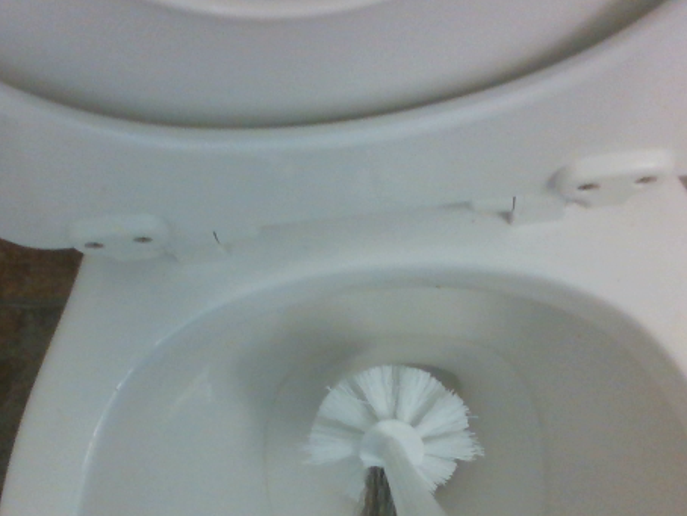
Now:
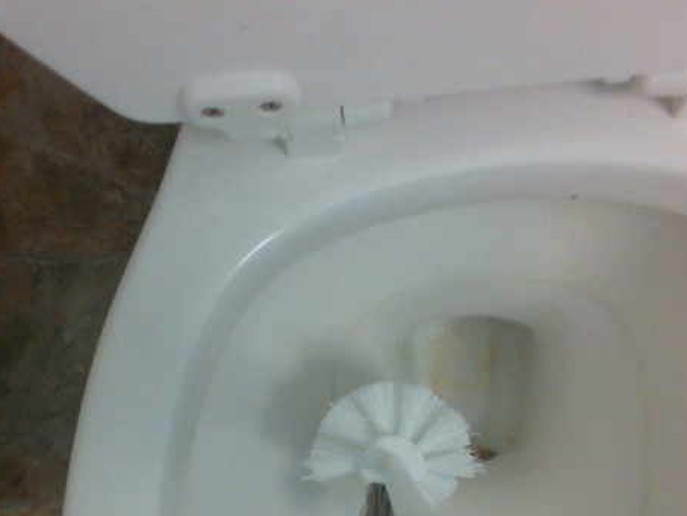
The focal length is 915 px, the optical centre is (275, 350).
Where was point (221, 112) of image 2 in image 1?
[101, 245]
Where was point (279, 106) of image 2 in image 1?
[150, 239]
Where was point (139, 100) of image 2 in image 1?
[34, 236]
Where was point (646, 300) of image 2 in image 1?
[540, 360]
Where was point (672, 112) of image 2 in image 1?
[508, 220]
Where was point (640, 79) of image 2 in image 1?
[470, 203]
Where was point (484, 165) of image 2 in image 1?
[352, 268]
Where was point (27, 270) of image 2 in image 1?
[9, 317]
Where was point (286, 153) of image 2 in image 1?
[180, 265]
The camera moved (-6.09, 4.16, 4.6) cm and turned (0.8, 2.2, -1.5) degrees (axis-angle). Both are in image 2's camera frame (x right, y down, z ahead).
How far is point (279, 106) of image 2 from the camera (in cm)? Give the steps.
Match in image 1: (150, 239)
Lens distortion: small
Without the rotation = (150, 239) rotated by (-0.8, -2.2, 1.5) degrees = (117, 248)
Shift in x = 117 - 279 = -162 px
Pixels from centre = 117 - 275 = -158 px
Depth = (focal length * move right - pixels from centre * move ahead) / shift = (915 * (-6.09) - (-158) * 4.6) / (-162) = (-5572.35 - (-726.8)) / (-162) = -4845.55 / (-162) = 29.9 cm
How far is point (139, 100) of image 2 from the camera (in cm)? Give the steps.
Match in image 1: (34, 236)
Lens distortion: small
Without the rotation = (34, 236) rotated by (-0.8, -2.2, 1.5) degrees = (-1, 241)
Shift in y = 241 - 100 = 141 px
Pixels from centre = 241 - 350 = -109 px
Depth = (focal length * move down - pixels from centre * move ahead) / shift = (915 * 4.16 - (-109) * 4.6) / 141 = (3806.4 - (-501.4)) / 141 = 4307.8 / 141 = 30.6 cm
